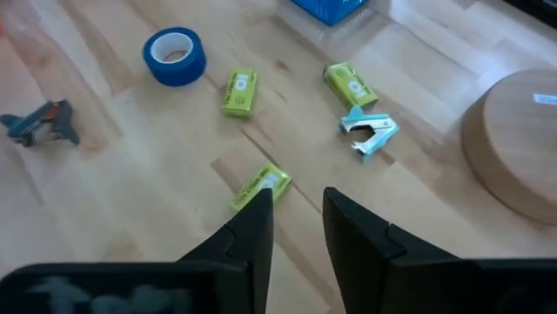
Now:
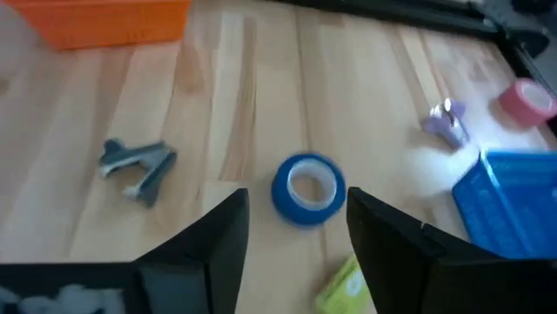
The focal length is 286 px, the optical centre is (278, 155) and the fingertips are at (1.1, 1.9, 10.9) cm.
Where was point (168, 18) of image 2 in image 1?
out of view
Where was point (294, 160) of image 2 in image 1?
[149, 43]
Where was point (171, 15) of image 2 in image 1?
out of view
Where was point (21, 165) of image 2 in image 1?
out of view
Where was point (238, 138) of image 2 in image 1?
[106, 63]
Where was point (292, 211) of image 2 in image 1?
[177, 76]
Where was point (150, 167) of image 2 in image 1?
[54, 119]
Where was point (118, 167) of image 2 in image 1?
[31, 132]
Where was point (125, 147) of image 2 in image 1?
[21, 117]
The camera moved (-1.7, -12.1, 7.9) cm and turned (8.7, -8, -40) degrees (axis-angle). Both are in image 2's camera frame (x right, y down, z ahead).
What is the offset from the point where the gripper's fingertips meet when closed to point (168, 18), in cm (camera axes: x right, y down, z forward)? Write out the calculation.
Match in image 1: out of view, so can't triangulate
Depth by eye ≈ 28.6 cm
Right of the camera = (x − centre x) × depth / focal length = (168 − 278) × 28.6 / 286 = -11.0 cm
Down from the camera = (y − centre y) × depth / focal length = (18 − 155) × 28.6 / 286 = -13.7 cm
From the fingertips = (right, down, depth) − fingertips = (-11.0, -13.7, 28.6) − (1.1, 1.9, 10.9) = (-12.1, -15.6, 17.7) cm
Between the fingers? no
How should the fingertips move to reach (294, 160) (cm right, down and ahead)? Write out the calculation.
Match in image 1: (149, 43)
Lens distortion: small
Corrected for the turn = (149, 43) rotated by (-8.7, 8, 40) degrees = (275, 52)
Parallax in y = 52 − 160 = -108 px
Pixels from centre = 52 − 155 = -103 px
Depth = (focal length × move down − pixels from centre × move ahead) / parallax = (286 × (-12.1) − (-103) × 7.9) / (-108) = (-3460.6 − (-813.7)) / (-108) = -2646.9 / (-108) = 24.5 cm
Right of the camera = (x − centre x) × depth / focal length = (294 − 278) × 24.5 / 286 = 1.4 cm
Down from the camera = (y − centre y) × depth / focal length = (160 − 155) × 24.5 / 286 = 0.4 cm
From the fingertips = (right, down, depth) − fingertips = (1.4, 0.4, 24.5) − (1.1, 1.9, 10.9) = (0.3, -1.5, 13.6) cm
Between the fingers? no
